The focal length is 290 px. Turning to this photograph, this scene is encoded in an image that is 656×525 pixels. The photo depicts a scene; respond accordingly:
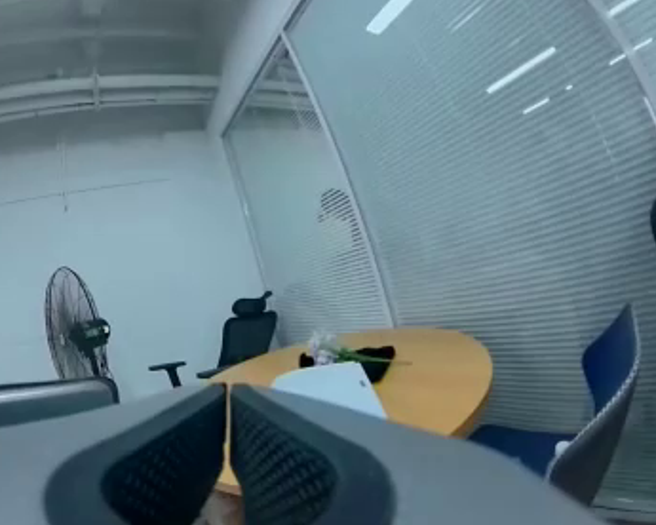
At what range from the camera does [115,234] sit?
1722 millimetres

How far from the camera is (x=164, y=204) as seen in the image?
1.99 metres

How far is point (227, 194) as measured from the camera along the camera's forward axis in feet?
7.58

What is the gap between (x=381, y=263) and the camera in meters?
1.34

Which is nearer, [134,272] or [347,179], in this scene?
[347,179]

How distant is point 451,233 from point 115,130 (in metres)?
2.58

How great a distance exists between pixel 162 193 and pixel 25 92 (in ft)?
4.27

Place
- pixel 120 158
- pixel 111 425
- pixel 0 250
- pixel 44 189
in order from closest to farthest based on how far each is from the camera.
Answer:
pixel 111 425
pixel 0 250
pixel 44 189
pixel 120 158

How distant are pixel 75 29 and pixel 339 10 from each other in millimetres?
2093

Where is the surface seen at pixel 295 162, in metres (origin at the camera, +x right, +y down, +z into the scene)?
(-0.169, -0.579, 1.613)

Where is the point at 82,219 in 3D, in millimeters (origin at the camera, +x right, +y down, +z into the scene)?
(-1787, -308, 1586)

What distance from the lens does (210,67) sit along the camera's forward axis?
6.728 ft

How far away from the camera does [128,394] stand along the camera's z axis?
1.59 m

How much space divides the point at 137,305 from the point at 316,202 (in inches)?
57.24

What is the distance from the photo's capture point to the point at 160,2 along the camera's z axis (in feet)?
5.41

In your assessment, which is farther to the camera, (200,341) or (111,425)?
(200,341)

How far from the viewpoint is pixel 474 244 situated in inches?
39.90

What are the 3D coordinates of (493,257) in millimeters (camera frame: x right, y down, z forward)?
(560, -11, 972)

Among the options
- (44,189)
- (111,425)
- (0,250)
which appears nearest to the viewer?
(111,425)

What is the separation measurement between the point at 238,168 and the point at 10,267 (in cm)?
194.7

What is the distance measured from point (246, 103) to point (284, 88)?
0.49m

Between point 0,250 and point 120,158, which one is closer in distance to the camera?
point 0,250

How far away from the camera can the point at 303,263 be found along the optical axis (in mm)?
1769
